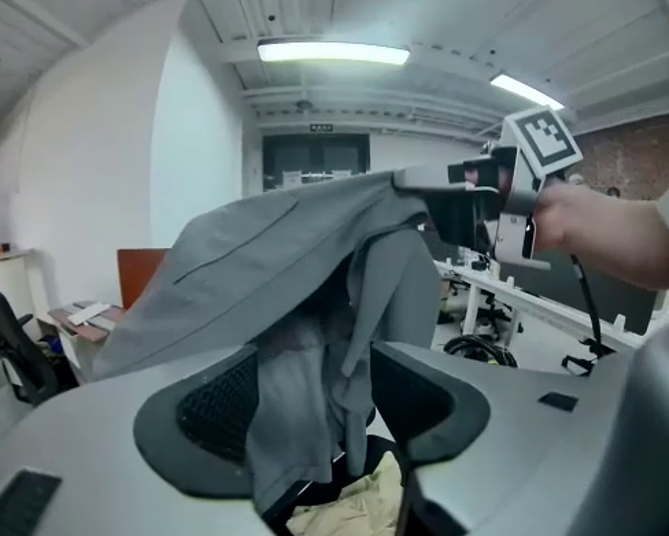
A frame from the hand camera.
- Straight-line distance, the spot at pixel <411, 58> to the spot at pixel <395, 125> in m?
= 1.49
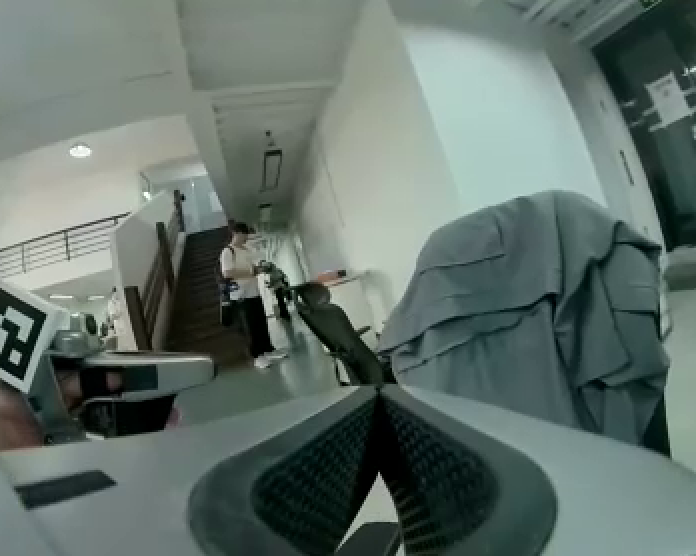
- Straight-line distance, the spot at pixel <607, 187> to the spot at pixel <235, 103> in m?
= 3.64
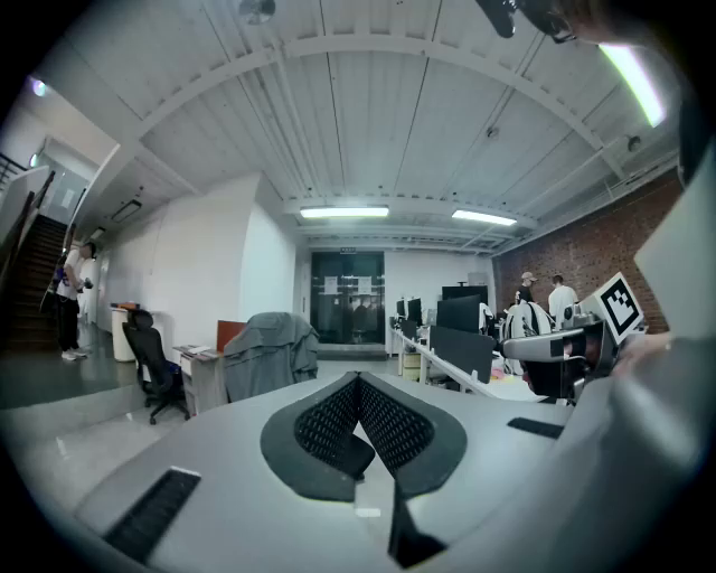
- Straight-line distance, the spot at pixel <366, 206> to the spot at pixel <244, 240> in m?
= 1.53
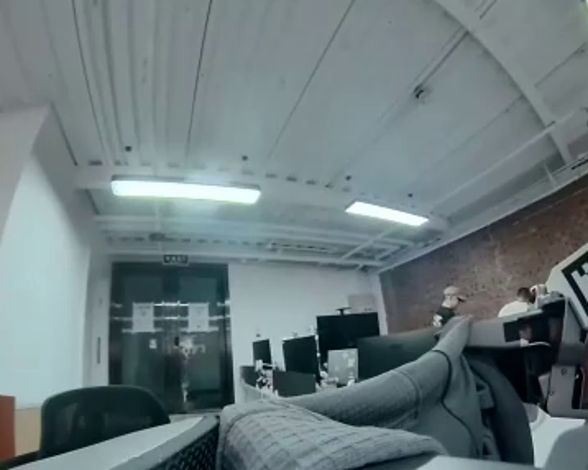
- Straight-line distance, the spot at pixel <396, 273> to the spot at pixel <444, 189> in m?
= 2.03
